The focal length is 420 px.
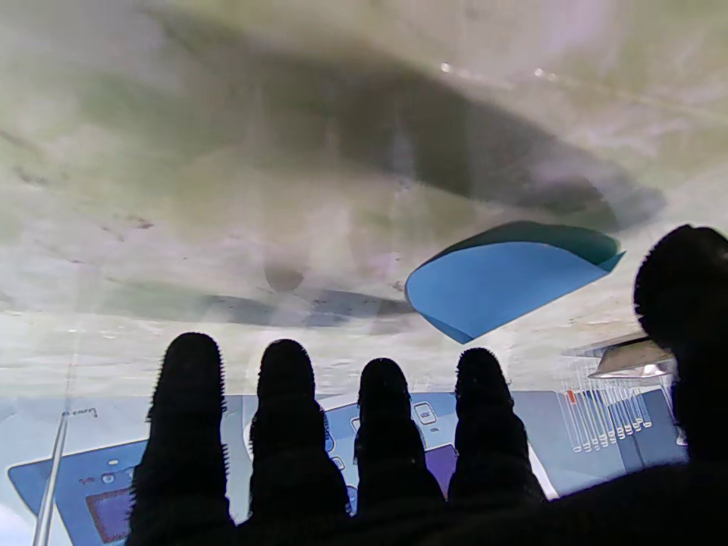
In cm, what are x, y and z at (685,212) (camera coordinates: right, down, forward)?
(9.5, -1.8, 11.5)

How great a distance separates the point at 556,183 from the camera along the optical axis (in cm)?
9.7

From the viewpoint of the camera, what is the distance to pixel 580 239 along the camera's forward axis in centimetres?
12.2

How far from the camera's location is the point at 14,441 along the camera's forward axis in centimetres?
35.0

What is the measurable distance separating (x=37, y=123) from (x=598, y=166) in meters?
0.109

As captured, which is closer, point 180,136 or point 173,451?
point 180,136

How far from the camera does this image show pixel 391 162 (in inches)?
3.38

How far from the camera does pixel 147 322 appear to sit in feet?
0.560

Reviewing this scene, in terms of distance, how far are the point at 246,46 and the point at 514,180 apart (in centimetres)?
6.3

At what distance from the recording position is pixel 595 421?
0.806m

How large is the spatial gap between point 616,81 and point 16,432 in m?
0.463

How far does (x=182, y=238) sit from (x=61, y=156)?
34 mm

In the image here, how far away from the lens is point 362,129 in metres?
0.076

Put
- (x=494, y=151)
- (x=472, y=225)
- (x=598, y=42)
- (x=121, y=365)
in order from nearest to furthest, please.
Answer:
(x=598, y=42), (x=494, y=151), (x=472, y=225), (x=121, y=365)

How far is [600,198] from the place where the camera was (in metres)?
0.104

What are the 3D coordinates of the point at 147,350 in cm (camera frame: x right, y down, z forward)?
(-10.6, 3.8, 21.1)

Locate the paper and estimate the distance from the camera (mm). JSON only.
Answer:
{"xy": [508, 277], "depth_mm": 129}

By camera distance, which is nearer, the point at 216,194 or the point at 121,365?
the point at 216,194
